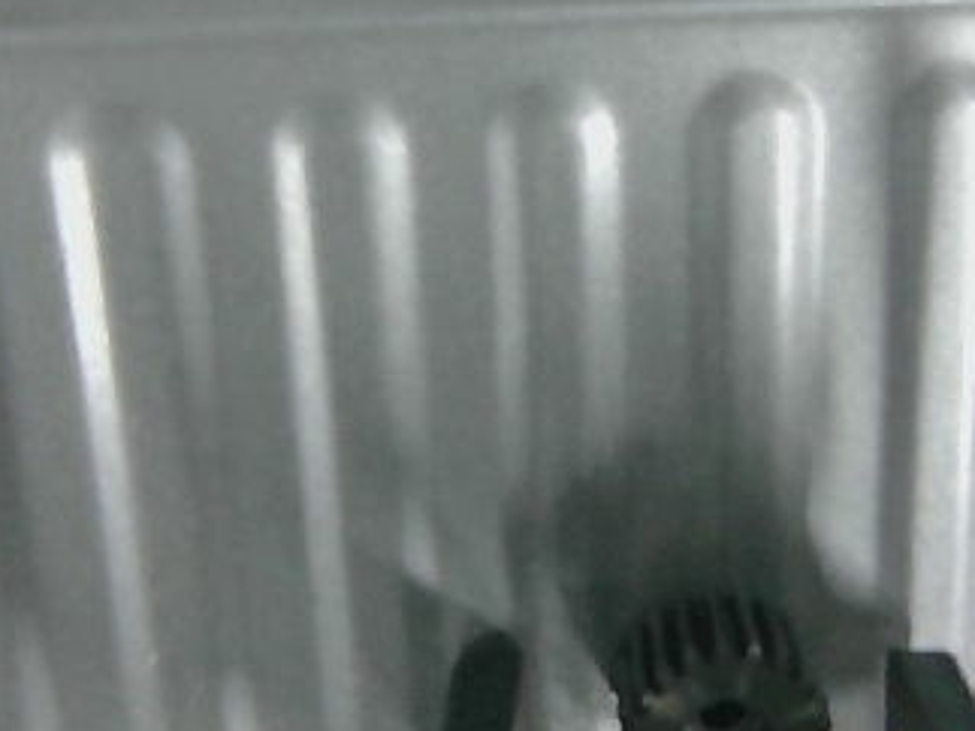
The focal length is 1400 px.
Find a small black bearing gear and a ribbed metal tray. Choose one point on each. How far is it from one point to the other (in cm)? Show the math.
Small black bearing gear: pixel (722, 708), depth ≈ 14.6 cm
Ribbed metal tray: pixel (233, 261), depth ≈ 13.8 cm
Gap across the image ≈ 6.7 cm
Depth gap = 14.6 − 13.8 = 0.8 cm
Total distance = √(gap across the image² + depth gap²) = √(6.7² + 0.8²) = 6.7 cm
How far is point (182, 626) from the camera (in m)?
0.147
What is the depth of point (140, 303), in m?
0.138
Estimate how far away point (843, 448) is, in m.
0.149
